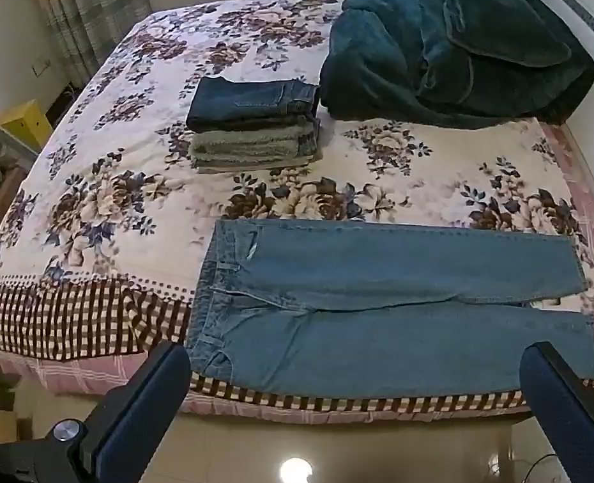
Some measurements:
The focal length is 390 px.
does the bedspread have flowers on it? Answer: yes, the bedspread has a floral pattern.
ok so point 200,472 and point 578,306, which one is further away from the camera in this shot
Reply in plain English. Answer: Point 200,472, by depth.
What's the distance to the whole bed near 135,155 from the camera position, in centimetres? Reply in plain English. Answer: The camera is 101.1cm from the whole bed near 135,155.
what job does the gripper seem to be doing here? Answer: folding clothes on a bed
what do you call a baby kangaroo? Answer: a baby kangaroo is called a joey.
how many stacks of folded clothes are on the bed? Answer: there is one stack of folded clothes.
the depth at the floral-covered bed near 115,181, in centimetres? Reply in plain English. Answer: 96.6cm, roughly.
What's the distance from my viewpoint to point 138,128, in centimetres? Reply in plain English. Answer: The depth is 108.7cm.
